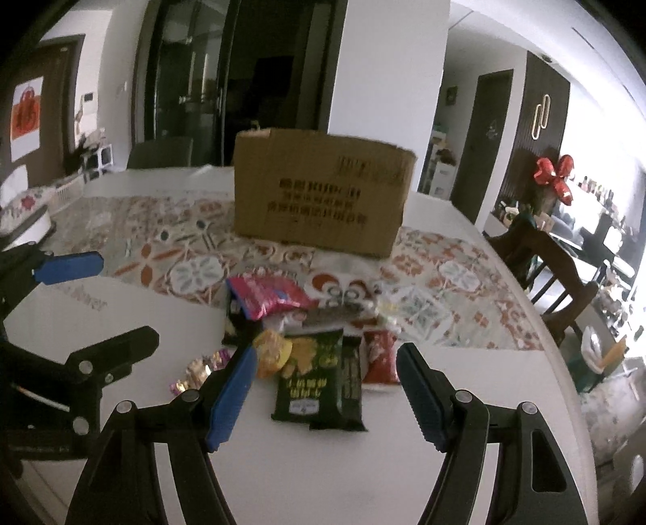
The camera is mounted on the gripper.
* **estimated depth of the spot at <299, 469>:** 131 mm
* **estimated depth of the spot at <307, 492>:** 118 mm
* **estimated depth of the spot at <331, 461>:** 138 mm
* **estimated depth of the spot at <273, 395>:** 174 mm
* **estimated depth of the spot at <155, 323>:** 208 mm
